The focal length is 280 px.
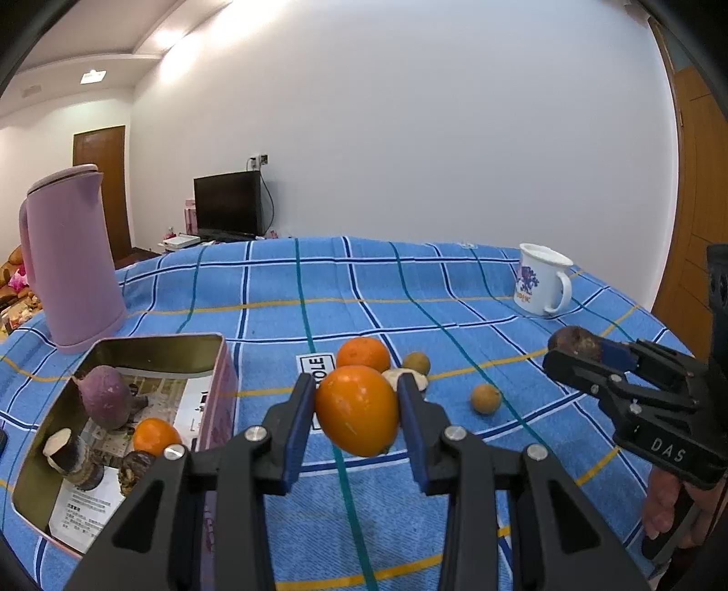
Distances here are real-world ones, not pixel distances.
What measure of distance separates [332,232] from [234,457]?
1636mm

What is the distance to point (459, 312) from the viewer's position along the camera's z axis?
0.371 metres

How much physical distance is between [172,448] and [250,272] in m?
0.345

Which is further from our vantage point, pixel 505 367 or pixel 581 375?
pixel 505 367

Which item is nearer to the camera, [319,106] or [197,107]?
[319,106]

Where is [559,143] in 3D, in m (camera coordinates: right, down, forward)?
(0.939, -0.774, 0.848)

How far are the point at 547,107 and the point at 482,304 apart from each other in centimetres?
123.2

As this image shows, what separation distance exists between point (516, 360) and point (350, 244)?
29.9 centimetres

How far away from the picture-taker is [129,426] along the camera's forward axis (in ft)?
0.517

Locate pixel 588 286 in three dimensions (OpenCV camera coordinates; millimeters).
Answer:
(447, -47, 397)

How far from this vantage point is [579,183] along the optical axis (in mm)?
876

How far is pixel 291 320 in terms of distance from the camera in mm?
330

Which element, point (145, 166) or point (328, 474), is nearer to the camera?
point (328, 474)

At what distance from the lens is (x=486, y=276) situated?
452mm

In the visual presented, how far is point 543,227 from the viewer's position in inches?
41.75

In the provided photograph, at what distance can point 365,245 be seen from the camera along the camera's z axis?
1.447 feet

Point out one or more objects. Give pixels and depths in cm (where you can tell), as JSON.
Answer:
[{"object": "dark round fruit", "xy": [137, 468]}, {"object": "open tin box", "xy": [219, 387], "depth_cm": 17.1}, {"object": "pink kettle", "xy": [68, 259]}, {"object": "purple root", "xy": [103, 403]}, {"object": "small brown fruit", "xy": [486, 399], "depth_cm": 20.2}, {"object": "orange fruit", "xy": [357, 416], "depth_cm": 10.2}]

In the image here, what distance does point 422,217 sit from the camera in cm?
134.2
